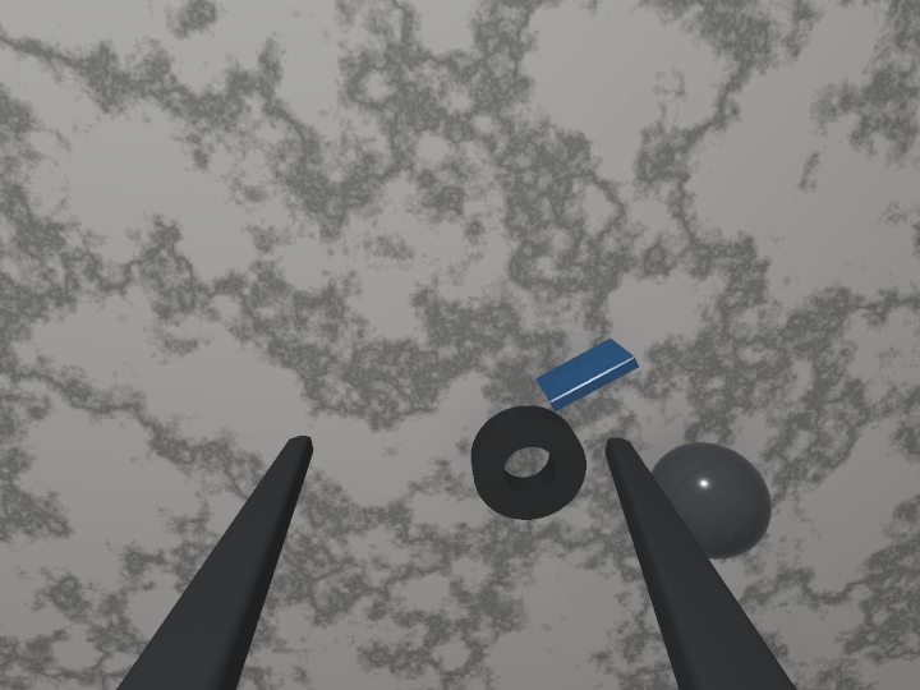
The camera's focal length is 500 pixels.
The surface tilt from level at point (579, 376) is 90 deg.
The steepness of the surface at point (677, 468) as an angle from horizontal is 84 deg.
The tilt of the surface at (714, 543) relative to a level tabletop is 23 deg.
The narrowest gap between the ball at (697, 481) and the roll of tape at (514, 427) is 3.9 cm.
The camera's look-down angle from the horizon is 73 deg.
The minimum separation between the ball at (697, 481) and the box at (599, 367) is 6.7 cm.
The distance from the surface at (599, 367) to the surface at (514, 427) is 6.1 cm.
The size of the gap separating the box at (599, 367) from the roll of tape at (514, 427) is 1.3 cm.
